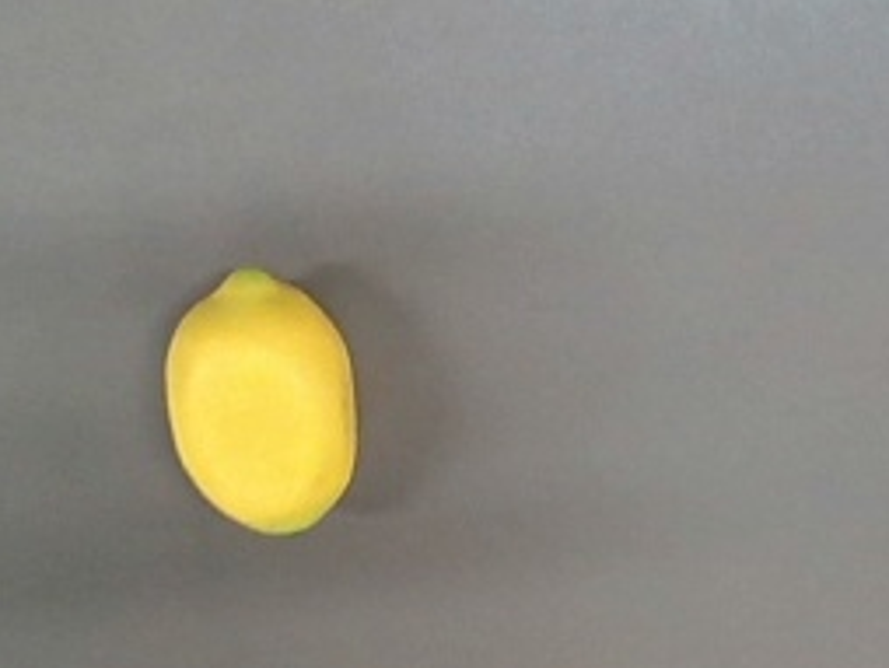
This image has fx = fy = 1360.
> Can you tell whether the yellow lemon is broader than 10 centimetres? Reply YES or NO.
NO
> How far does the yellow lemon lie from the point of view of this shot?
44.1 centimetres
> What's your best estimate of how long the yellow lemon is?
8.7 centimetres
